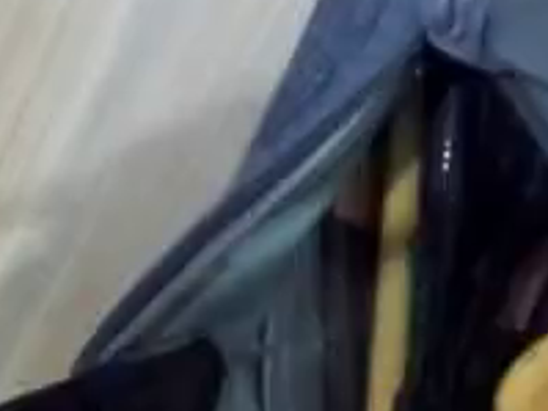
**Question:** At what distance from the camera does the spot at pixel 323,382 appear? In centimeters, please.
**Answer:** 22.4 centimeters from the camera.

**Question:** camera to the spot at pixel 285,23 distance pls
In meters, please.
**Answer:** Its depth is about 0.269 meters.

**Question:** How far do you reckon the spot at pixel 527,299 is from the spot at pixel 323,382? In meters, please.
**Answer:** It comes to 0.049 meters.

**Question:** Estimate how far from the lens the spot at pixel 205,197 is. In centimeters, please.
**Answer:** Estimated at 28.2 centimeters.

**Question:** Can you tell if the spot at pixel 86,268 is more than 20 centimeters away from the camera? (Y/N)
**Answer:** Y

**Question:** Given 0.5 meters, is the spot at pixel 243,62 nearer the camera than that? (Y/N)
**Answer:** Y

